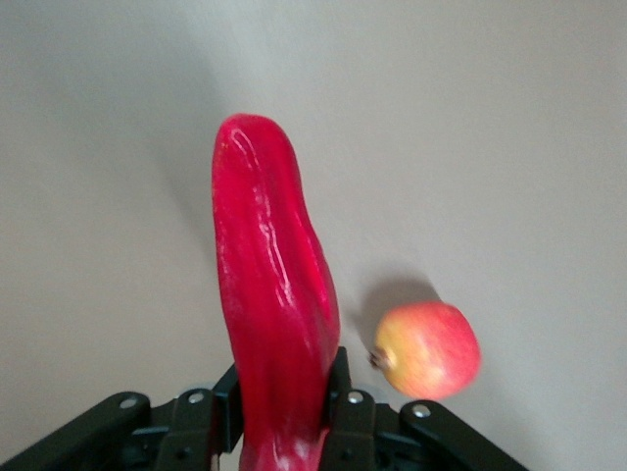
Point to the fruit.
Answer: (x=428, y=350)
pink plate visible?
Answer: no
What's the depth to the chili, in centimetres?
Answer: 11.5 cm
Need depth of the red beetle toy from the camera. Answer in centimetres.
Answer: I can't spot any red beetle toy.
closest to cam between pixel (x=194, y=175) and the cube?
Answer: This image doesn't seem to have a cube in it.
